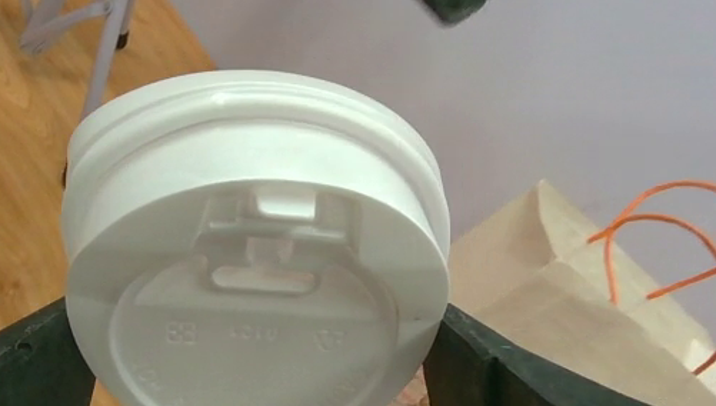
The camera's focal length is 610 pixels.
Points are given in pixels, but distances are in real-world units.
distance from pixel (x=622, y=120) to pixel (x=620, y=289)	23.5 cm.
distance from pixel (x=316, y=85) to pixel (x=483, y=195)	60.5 cm.
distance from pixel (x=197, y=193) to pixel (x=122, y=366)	4.4 cm.
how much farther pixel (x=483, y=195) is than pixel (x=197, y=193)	60.1 cm.
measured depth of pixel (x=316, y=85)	10.8 cm.
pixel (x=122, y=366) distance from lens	11.5 cm.
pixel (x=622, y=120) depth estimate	62.5 cm.
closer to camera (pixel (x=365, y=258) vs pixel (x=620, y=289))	Pixel (x=365, y=258).
